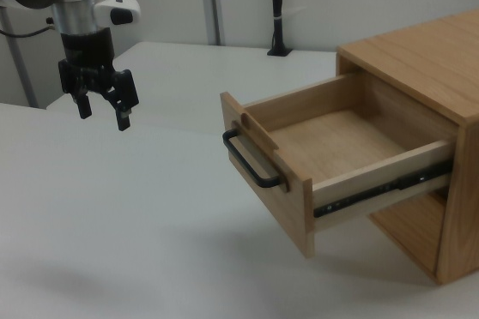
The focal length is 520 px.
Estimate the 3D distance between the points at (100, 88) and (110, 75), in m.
0.028
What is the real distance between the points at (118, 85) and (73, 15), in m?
0.121
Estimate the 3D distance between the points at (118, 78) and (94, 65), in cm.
4.3
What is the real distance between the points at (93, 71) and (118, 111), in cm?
7.4
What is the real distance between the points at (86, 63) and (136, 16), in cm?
10.3
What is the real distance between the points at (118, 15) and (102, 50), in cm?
5.9
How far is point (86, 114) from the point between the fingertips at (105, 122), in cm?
4.4
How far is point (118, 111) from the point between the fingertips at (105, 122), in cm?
6.1
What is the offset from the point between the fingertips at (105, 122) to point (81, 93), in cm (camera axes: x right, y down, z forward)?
-4.1, -4.8, -0.1
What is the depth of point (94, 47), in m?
0.784
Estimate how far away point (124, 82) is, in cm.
80.4
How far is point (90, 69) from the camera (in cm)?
82.5
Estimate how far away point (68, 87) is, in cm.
88.3
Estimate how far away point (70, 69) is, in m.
0.866
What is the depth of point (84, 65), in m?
0.794
